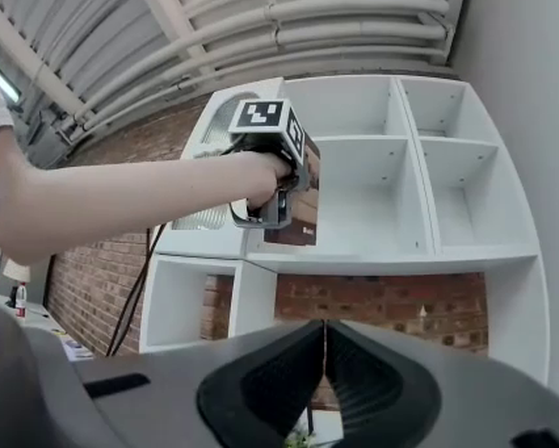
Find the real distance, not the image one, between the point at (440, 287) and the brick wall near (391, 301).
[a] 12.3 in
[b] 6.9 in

[b] 6.9 in

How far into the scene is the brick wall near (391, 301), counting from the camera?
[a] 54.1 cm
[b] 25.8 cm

[a] 54.1 cm

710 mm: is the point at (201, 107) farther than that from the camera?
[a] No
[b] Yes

[b] Yes

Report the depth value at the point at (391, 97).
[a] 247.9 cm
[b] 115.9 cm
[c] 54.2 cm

[c] 54.2 cm

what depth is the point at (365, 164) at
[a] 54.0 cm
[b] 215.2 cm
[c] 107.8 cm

[a] 54.0 cm

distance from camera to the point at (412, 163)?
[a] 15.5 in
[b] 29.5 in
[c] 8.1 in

[a] 15.5 in

